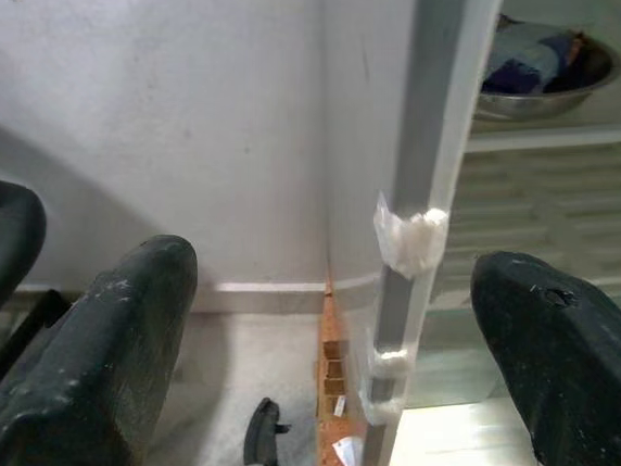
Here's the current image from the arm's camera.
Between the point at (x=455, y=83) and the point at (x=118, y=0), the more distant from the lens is the point at (x=118, y=0).
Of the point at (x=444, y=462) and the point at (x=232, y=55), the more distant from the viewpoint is the point at (x=232, y=55).
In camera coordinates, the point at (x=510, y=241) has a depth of 0.433 meters.
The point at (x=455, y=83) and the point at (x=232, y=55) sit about 0.502 meters from each other.
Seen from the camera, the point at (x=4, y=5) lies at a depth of 0.583 meters.
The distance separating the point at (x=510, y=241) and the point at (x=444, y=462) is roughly 0.282 meters.
